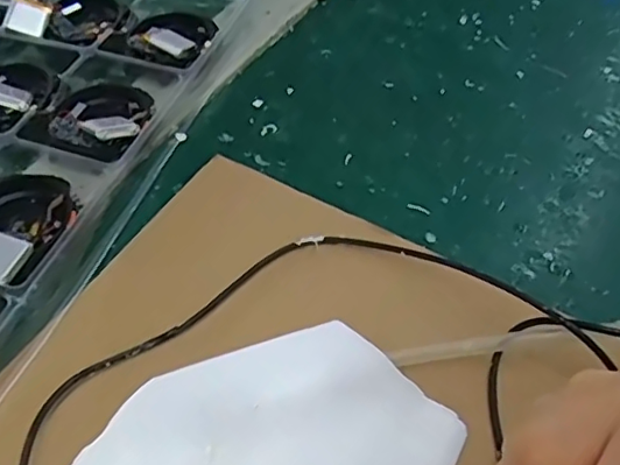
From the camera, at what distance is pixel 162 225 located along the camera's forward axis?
30.2 centimetres

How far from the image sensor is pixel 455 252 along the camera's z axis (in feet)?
0.966

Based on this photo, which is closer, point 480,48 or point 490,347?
point 490,347

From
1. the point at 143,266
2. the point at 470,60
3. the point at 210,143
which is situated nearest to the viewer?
the point at 143,266

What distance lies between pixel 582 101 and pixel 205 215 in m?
0.213

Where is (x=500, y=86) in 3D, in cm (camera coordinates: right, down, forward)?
(10.6, -8.1, 36.5)

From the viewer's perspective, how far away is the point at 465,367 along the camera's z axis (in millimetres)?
253

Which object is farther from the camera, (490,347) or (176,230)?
(176,230)

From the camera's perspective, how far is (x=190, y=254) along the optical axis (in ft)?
0.959

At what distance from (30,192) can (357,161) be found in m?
0.154

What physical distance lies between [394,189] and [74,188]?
0.152m

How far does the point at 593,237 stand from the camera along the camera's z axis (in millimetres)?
299

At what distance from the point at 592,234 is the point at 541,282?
3.8cm

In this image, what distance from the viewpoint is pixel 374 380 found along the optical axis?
9.40 inches

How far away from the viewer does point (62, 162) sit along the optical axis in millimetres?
312

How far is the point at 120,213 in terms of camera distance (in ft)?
0.998

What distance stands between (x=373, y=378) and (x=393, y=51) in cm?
21.4

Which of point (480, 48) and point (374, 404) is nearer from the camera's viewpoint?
point (374, 404)

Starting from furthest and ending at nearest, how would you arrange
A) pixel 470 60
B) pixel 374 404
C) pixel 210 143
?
pixel 470 60 > pixel 210 143 > pixel 374 404

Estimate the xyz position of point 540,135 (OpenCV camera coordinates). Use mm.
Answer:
(120, -50, 340)

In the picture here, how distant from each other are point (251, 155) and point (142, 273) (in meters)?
0.085

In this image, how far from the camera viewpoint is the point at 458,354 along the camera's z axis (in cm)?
25.0

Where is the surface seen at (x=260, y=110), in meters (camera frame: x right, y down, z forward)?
(-0.026, -0.065, 0.351)
